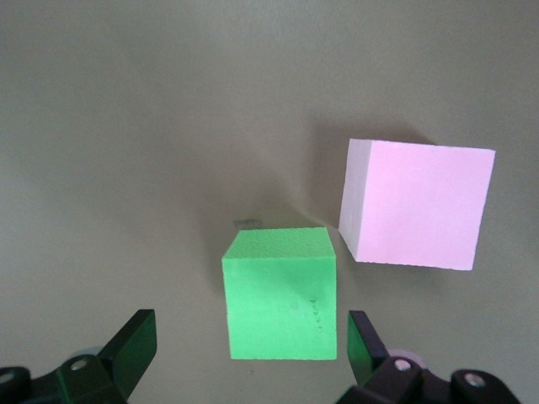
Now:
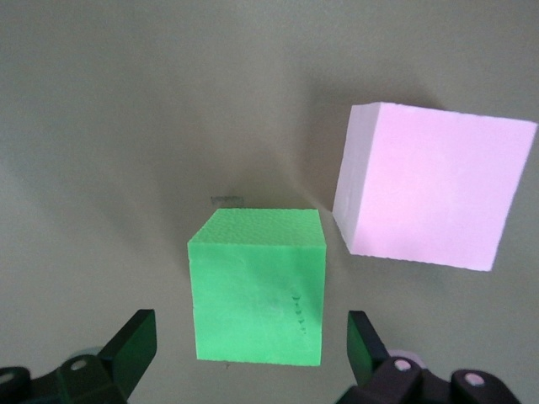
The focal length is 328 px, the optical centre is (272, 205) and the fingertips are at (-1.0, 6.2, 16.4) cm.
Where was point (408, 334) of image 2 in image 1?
[410, 333]
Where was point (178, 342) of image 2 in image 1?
[211, 344]
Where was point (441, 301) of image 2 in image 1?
[437, 301]
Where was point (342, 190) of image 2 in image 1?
[346, 210]
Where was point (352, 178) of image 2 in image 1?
[353, 200]
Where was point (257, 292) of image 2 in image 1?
[281, 297]
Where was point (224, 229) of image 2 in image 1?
[249, 246]
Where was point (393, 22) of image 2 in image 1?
[379, 71]
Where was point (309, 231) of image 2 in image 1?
[320, 244]
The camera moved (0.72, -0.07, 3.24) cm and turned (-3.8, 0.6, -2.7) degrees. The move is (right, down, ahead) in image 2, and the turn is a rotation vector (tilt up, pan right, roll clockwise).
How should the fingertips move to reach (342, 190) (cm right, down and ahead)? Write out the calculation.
Same point in image 1: (346, 210)
Lens distortion: small
Without the rotation = (346, 210) rotated by (3.8, -0.6, 2.7) degrees = (343, 192)
Disparity in y = 192 − 190 = 2 px, too small to triangulate
Estimated depth ≈ 17.2 cm
Right of the camera = (x − centre x) × depth / focal length = (342 − 272) × 17.2 / 328 = 3.7 cm
Down from the camera = (y − centre y) × depth / focal length = (190 − 205) × 17.2 / 328 = -0.8 cm
From the fingertips = (right, down, depth) − fingertips = (3.7, -0.8, 17.2) − (-1.0, 6.2, 16.4) = (4.7, -7.0, 0.8) cm
Between the fingers? no
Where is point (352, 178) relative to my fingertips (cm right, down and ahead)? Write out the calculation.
Same point in image 1: (353, 200)
Lens distortion: small
Without the rotation = (353, 200) rotated by (3.8, -0.6, 2.7) degrees = (350, 182)
Disparity in y = 182 − 178 = 4 px, too small to triangulate
Estimated depth ≈ 15.3 cm
Right of the camera = (x − centre x) × depth / focal length = (352 − 272) × 15.3 / 328 = 3.7 cm
Down from the camera = (y − centre y) × depth / focal length = (178 − 205) × 15.3 / 328 = -1.3 cm
From the fingertips = (right, down, depth) − fingertips = (3.7, -1.3, 15.3) − (-1.0, 6.2, 16.4) = (4.7, -7.5, -1.1) cm
Between the fingers? no
